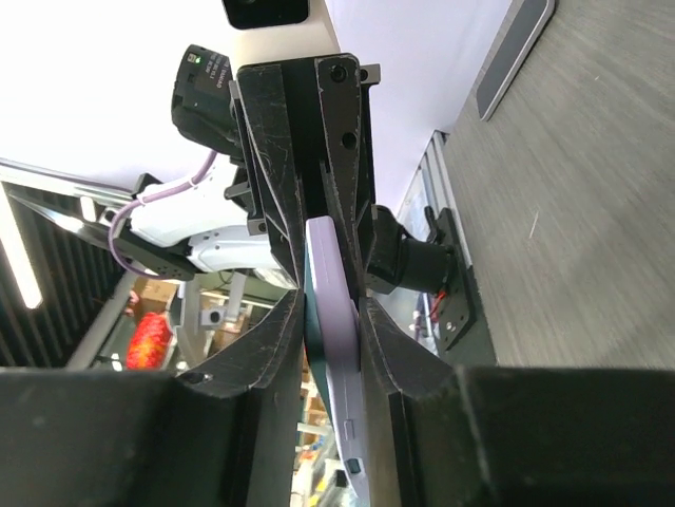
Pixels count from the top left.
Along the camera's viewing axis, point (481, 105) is 52.4 centimetres out.
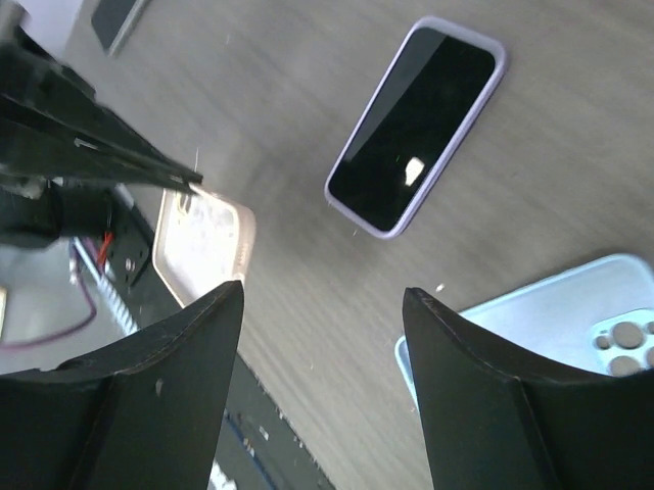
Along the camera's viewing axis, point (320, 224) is 34.2 centimetres out.
